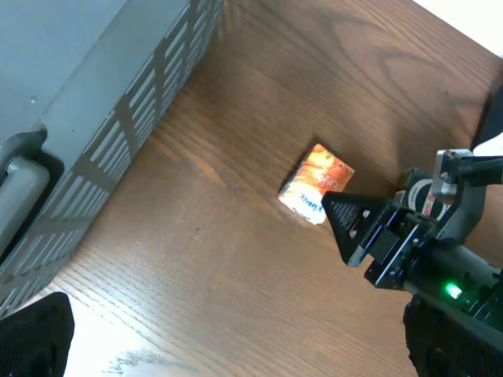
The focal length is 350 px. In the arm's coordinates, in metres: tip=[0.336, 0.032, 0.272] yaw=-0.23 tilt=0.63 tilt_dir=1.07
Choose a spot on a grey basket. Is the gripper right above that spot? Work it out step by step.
Grey basket: pixel (81, 79)
Going straight down, the gripper lands at: (184, 262)
Offset right in the picture ~ -0.065 m
Offset up in the picture ~ 0.101 m
Picture right, in the arm's axes = (cos(yaw), sin(yaw)) = (cos(-0.23), sin(-0.23)) = (0.974, -0.228)
Picture up, in the arm's axes = (-sin(yaw), cos(yaw)) = (0.228, 0.974)
Move = offset right * picture right + offset up * picture up = -0.065 * (0.974, -0.228) + 0.101 * (0.228, 0.974) = (-0.040, 0.113) m
New position = tip + move = (0.336, 0.032) + (-0.040, 0.113) = (0.296, 0.145) m
Length of the move = sqrt((-0.040)**2 + 0.113**2) = 0.120 m
Lined up (within 0.02 m)? 0.120 >= 0.02, so no
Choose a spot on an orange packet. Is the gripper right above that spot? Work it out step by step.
Orange packet: pixel (324, 173)
Going straight down, the gripper lands at: (184, 262)
Offset right in the picture ~ 0.145 m
Offset up in the picture ~ 0.097 m
Picture right, in the arm's axes = (cos(yaw), sin(yaw)) = (cos(-0.23), sin(-0.23)) = (0.974, -0.228)
Picture up, in the arm's axes = (-sin(yaw), cos(yaw)) = (0.228, 0.974)
Move = offset right * picture right + offset up * picture up = 0.145 * (0.974, -0.228) + 0.097 * (0.228, 0.974) = (0.163, 0.061) m
New position = tip + move = (0.336, 0.032) + (0.163, 0.061) = (0.499, 0.093) m
Length of the move = sqrt(0.163**2 + 0.061**2) = 0.174 m
Lined up (within 0.02 m)? 0.174 >= 0.02, so no
